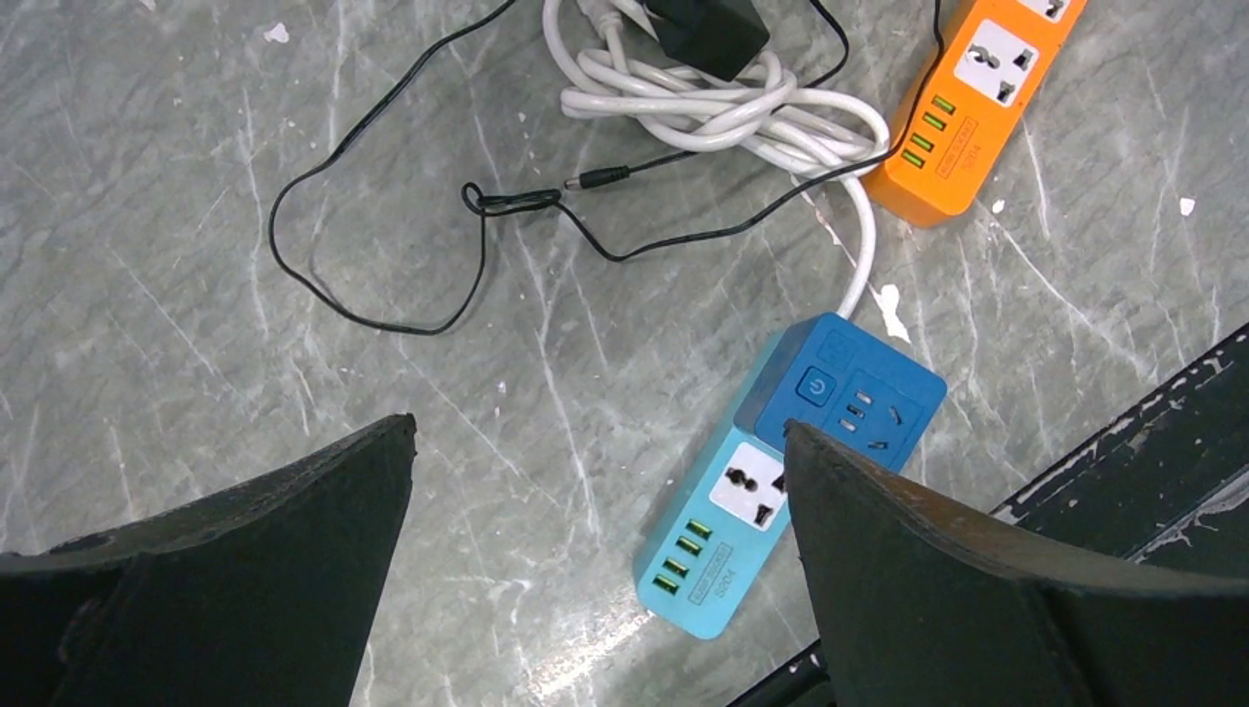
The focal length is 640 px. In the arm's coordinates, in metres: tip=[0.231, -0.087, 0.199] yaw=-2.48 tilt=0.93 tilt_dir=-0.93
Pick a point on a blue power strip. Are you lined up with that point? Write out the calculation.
Blue power strip: pixel (834, 382)
Where the gripper would land if it went straight down: (600, 406)
Error right in the picture ≈ 0.093 m
Error up in the picture ≈ 0.014 m
Picture right, in the arm's axes = (cos(yaw), sin(yaw)) = (cos(-2.48), sin(-2.48)) = (-0.789, -0.614)
Picture up, in the arm's axes = (-sin(yaw), cos(yaw)) = (0.614, -0.789)
Move = error right * picture right + error up * picture up = 0.093 * (-0.789, -0.614) + 0.014 * (0.614, -0.789) = (-0.065, -0.068) m
Target = tip + move = (0.231, -0.087) + (-0.065, -0.068) = (0.166, -0.155) m
Distance to move = sqrt((-0.065)^2 + (-0.068)^2) = 0.094 m
Lined up (within 0.02 m)? 0.094 >= 0.02, so no
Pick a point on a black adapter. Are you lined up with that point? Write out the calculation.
Black adapter: pixel (713, 33)
Where the gripper would land if it went straight down: (600, 406)
Error right in the picture ≈ 0.049 m
Error up in the picture ≈ 0.171 m
Picture right, in the arm's axes = (cos(yaw), sin(yaw)) = (cos(-2.48), sin(-2.48)) = (-0.789, -0.614)
Picture up, in the arm's axes = (-sin(yaw), cos(yaw)) = (0.614, -0.789)
Move = error right * picture right + error up * picture up = 0.049 * (-0.789, -0.614) + 0.171 * (0.614, -0.789) = (0.066, -0.165) m
Target = tip + move = (0.231, -0.087) + (0.066, -0.165) = (0.297, -0.252) m
Distance to move = sqrt(0.066^2 + (-0.165)^2) = 0.178 m
Lined up (within 0.02 m)? 0.178 >= 0.02, so no
